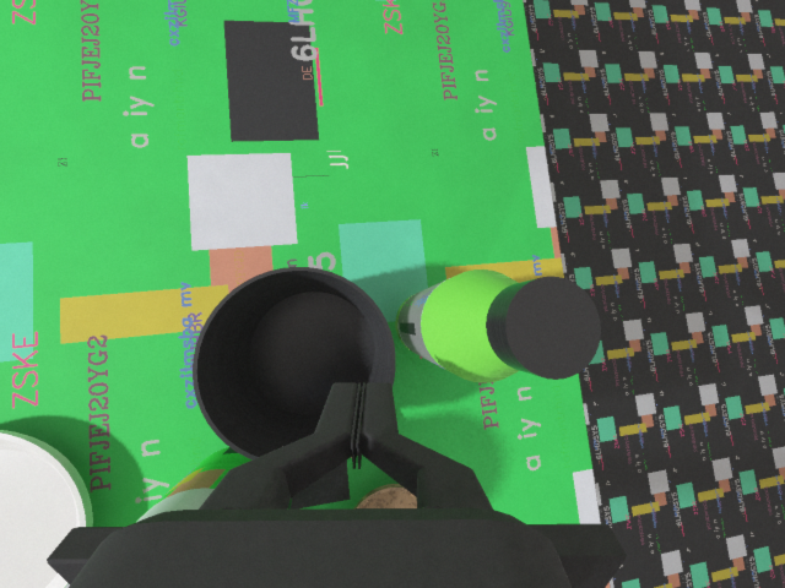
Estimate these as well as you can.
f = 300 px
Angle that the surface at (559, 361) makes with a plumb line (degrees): 90
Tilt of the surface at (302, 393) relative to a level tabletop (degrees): 0
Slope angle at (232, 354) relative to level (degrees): 84
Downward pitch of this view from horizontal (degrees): 81
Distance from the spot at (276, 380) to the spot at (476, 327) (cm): 17
